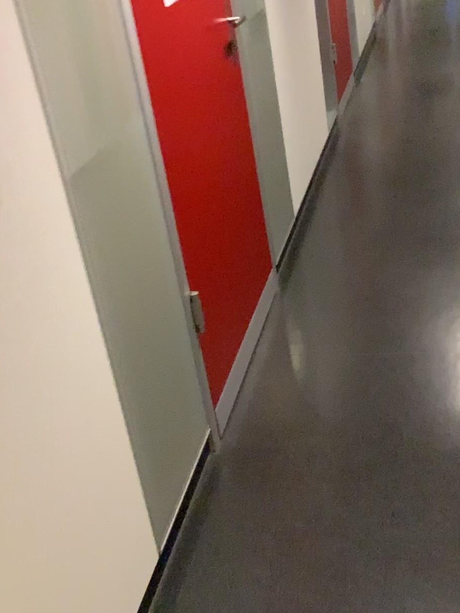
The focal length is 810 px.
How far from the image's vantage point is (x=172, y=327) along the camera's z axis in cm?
214

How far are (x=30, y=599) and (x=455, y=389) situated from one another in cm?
150

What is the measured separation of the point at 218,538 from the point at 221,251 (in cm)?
91

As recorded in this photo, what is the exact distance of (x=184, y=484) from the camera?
2172 mm

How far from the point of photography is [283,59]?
11.7 feet

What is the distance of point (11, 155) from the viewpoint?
134 cm

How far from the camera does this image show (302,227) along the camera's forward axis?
374 centimetres

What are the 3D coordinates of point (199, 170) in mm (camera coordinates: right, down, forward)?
(-91, -402, 2388)

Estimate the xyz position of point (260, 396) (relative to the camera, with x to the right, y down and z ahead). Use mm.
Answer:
(95, 281, 2580)

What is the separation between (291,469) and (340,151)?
9.48 feet

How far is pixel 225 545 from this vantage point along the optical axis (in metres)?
2.03

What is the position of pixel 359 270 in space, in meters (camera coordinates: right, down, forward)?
(0.52, -0.15, 3.27)

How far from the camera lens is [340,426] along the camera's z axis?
2383 millimetres

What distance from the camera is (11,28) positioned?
52.9 inches

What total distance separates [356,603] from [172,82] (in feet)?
4.47

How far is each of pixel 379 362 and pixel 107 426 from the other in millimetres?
1219

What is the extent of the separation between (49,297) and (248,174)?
1570 millimetres

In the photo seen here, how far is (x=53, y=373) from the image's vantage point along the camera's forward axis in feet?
4.80
